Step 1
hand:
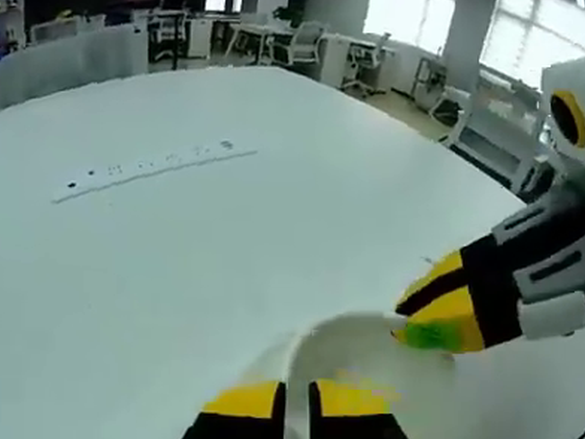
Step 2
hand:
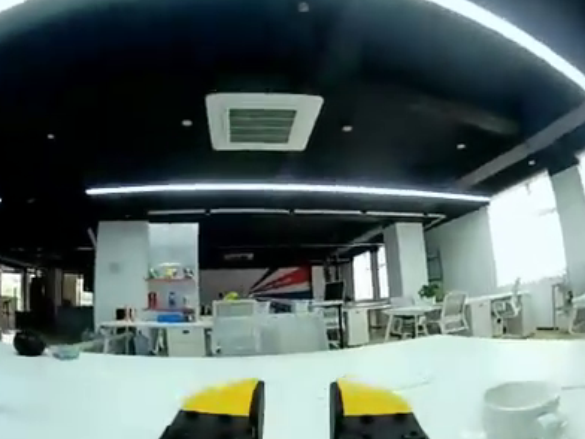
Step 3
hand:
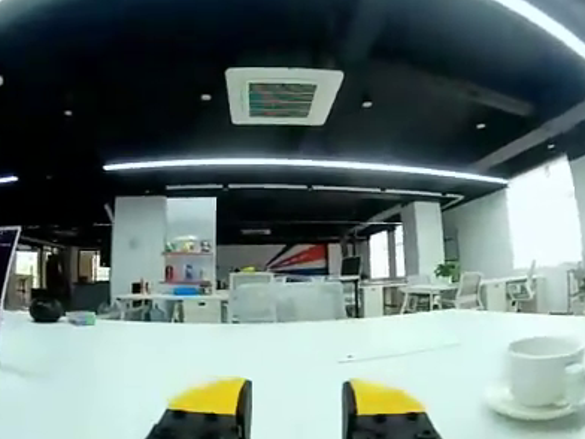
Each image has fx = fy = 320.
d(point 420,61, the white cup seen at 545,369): 285cm.
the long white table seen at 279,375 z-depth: 48cm.
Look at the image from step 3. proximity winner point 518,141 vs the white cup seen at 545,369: The white cup seen at 545,369.
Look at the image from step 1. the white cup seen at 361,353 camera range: 14cm.
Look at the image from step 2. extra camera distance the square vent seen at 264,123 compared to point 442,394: 221cm.
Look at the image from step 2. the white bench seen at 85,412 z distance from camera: 38cm.
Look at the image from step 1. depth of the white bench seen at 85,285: 22cm.
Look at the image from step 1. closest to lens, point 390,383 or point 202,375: Point 390,383.
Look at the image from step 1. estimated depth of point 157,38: 418cm.
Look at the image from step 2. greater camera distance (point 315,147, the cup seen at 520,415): Point 315,147.
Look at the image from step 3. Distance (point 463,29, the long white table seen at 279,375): 272cm.
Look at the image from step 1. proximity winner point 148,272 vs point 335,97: Point 148,272.
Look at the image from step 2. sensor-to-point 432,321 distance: 372cm.
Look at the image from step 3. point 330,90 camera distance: 254cm.
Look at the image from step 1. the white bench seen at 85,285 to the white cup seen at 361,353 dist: 23cm.
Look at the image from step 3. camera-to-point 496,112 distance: 305cm.
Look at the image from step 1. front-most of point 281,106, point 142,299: Point 142,299.
